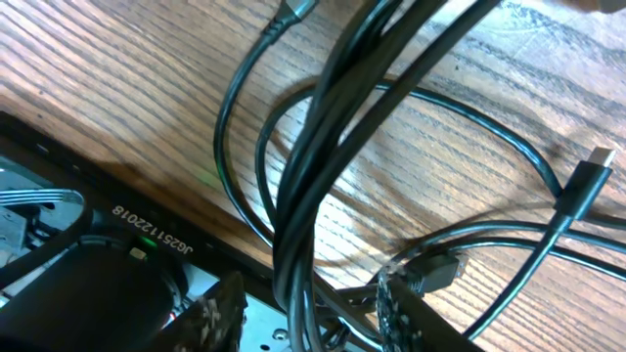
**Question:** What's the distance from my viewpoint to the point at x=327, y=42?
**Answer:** 0.134 m.

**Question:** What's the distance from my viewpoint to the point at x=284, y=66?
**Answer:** 0.141 m.

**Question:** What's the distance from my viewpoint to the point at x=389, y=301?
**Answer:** 0.079 m.

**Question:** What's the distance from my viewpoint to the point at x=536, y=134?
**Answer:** 0.138 m.

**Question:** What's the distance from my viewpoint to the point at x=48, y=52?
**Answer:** 0.156 m.

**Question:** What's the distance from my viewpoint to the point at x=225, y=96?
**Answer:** 0.148 m.

